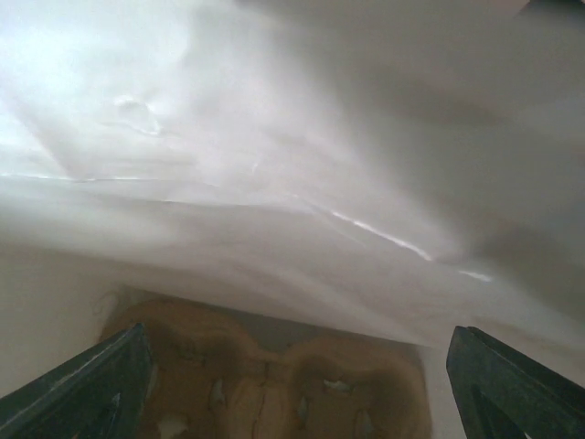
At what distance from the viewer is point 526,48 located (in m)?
0.31

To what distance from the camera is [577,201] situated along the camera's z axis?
11.82 inches

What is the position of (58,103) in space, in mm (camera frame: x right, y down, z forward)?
(-165, -84, 253)

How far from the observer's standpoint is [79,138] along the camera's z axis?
0.844 ft

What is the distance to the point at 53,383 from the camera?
66 mm

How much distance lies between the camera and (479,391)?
0.08 metres

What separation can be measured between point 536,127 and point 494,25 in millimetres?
96

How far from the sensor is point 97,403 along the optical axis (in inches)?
2.85

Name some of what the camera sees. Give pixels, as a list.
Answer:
- carrier (265, 388)

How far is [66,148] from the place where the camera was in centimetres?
25.6

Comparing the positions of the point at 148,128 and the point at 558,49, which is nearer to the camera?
the point at 148,128

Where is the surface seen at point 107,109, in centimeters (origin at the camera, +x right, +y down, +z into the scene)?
(-13.2, -8.1, 25.8)

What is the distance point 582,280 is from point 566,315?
0.03m

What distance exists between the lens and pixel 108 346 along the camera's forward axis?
8.1cm

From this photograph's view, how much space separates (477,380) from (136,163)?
0.25 m

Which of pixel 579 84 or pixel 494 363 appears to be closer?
pixel 494 363

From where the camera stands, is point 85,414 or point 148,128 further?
point 148,128

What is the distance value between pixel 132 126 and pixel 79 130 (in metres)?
0.04
